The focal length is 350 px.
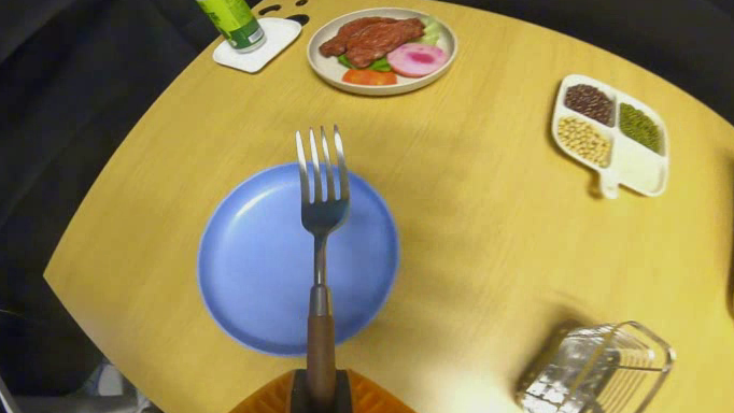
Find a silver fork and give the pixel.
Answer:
[321, 202]

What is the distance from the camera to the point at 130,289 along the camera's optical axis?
0.348 m

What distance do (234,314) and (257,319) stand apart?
2.6cm

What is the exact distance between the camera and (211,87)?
49.1 cm

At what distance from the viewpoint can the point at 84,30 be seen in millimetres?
550

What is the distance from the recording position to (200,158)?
1.378 ft

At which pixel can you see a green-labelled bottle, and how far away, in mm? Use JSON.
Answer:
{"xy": [224, 8], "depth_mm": 408}

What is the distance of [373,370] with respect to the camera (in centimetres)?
27.6

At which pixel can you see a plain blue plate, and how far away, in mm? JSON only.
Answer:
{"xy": [254, 268], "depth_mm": 331}

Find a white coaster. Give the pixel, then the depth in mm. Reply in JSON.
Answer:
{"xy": [264, 47], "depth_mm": 513}

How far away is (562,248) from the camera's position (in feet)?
0.983

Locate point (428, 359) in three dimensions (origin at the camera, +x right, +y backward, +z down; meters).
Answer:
(0.057, -0.274, 0.149)

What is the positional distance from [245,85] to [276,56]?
8.0cm

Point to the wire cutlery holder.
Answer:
[597,382]

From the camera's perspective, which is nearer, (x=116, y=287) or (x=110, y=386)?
(x=116, y=287)

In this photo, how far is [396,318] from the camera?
295 millimetres

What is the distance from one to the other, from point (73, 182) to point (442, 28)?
96.2 cm

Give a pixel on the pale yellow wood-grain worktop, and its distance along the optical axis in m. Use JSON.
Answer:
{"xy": [489, 236], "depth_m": 0.318}

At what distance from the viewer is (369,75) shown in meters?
0.427

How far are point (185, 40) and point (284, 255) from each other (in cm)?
91.5

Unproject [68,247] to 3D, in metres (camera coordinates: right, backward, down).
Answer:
(-0.453, -0.394, 0.060)

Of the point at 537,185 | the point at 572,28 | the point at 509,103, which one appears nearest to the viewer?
the point at 537,185

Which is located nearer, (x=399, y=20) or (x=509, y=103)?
(x=509, y=103)
